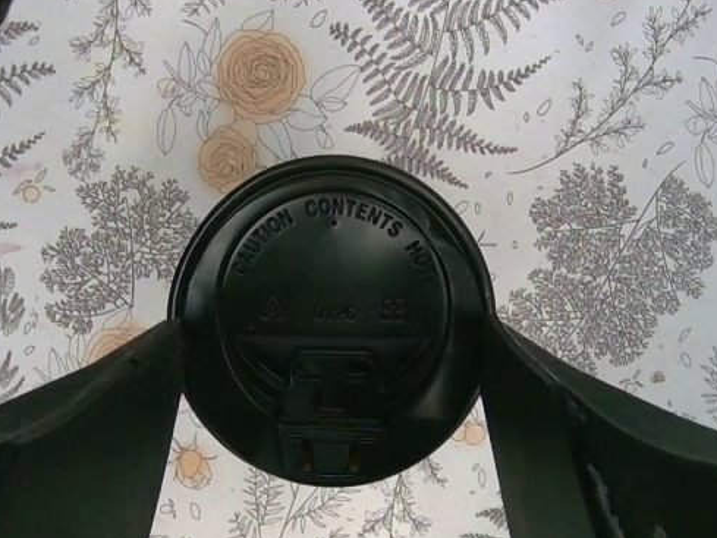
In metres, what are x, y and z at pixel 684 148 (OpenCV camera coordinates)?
(0.150, -0.055, 0.267)

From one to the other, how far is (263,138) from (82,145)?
81 millimetres

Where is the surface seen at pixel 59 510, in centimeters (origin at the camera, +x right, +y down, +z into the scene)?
(-4.2, 3.4, 7.9)

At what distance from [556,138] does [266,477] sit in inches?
8.15

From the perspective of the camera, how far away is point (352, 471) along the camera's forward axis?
0.492ft

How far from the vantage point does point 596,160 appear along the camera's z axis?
26.5 cm

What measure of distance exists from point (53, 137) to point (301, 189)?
164 mm

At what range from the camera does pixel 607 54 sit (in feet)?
0.856

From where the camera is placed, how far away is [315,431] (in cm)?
14.7

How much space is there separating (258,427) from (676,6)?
0.847 feet

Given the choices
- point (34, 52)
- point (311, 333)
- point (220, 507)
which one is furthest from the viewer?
point (220, 507)

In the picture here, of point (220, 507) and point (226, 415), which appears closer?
point (226, 415)

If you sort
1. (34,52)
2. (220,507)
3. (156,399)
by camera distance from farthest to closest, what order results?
1. (220,507)
2. (34,52)
3. (156,399)

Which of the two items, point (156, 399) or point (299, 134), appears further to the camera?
point (299, 134)

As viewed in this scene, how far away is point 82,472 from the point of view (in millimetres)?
86

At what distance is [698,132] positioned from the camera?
0.267 m

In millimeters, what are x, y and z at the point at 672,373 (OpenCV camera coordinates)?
(149, 49, 277)

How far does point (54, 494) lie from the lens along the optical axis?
78 millimetres

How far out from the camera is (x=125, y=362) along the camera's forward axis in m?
0.108

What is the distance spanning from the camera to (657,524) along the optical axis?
67 mm

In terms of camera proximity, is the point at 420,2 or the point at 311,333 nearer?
the point at 311,333

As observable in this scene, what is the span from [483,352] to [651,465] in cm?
7.7

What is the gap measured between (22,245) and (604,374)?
0.276m
